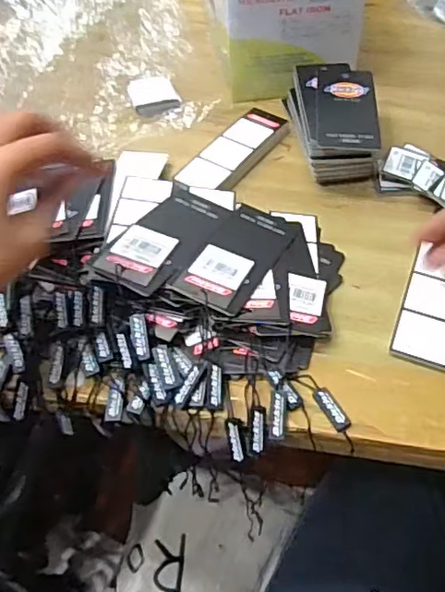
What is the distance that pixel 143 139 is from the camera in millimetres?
512

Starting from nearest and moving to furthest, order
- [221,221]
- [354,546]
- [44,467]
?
[221,221] < [354,546] < [44,467]

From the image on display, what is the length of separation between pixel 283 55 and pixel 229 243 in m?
0.215

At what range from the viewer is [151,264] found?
382 millimetres

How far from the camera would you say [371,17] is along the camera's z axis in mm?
647

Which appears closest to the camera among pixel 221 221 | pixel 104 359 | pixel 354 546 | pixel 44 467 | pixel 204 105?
pixel 104 359

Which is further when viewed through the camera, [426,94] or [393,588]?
[426,94]

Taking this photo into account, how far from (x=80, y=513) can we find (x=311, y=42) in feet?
3.300

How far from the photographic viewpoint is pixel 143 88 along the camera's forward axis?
55.0cm

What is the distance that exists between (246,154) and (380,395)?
9.17 inches

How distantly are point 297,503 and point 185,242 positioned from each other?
0.943ft

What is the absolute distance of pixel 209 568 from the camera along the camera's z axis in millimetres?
498

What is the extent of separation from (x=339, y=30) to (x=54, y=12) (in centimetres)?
24.9

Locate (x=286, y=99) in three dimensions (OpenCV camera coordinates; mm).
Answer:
(62, -189, 532)

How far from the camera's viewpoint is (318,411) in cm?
34.9

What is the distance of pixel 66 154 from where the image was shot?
309mm

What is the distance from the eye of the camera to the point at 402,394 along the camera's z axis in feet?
1.159

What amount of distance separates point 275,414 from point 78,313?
0.137m

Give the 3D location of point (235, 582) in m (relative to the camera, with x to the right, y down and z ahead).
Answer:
(0.014, 0.233, 0.504)

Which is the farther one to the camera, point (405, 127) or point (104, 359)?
point (405, 127)

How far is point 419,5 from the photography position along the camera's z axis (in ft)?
2.095

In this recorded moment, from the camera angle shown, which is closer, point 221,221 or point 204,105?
point 221,221

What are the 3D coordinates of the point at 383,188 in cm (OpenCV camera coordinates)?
(13.4, -9.0, 46.0)
